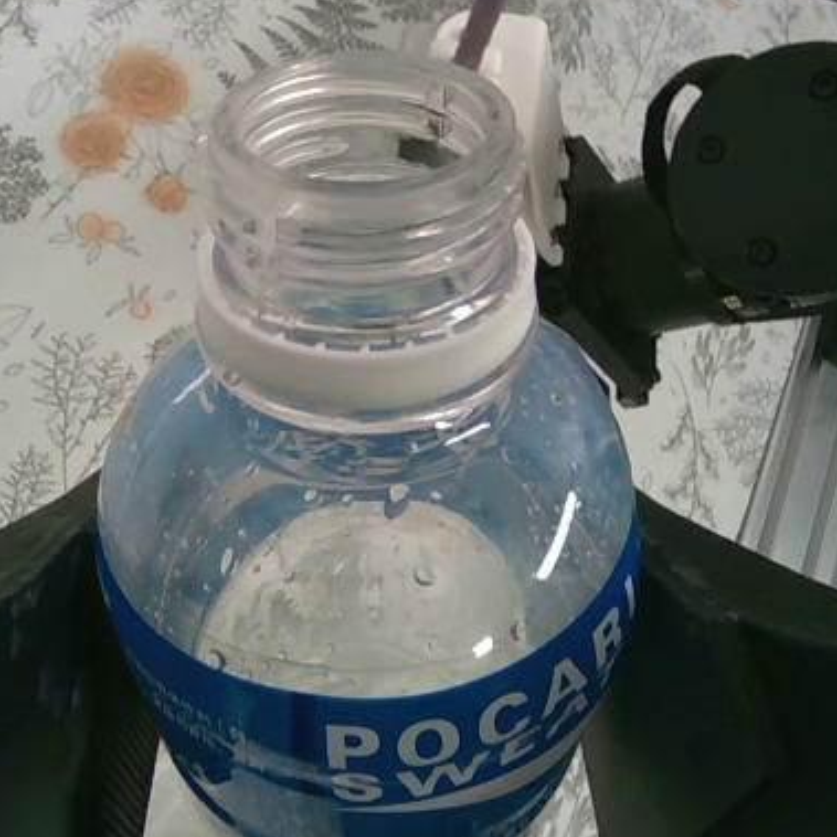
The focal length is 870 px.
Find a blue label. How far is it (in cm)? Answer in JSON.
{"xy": [422, 782], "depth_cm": 8.4}
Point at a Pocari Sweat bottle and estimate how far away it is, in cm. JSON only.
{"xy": [369, 551], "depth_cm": 8.5}
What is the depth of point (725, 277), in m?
0.205
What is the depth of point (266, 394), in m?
0.082
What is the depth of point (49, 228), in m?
0.367
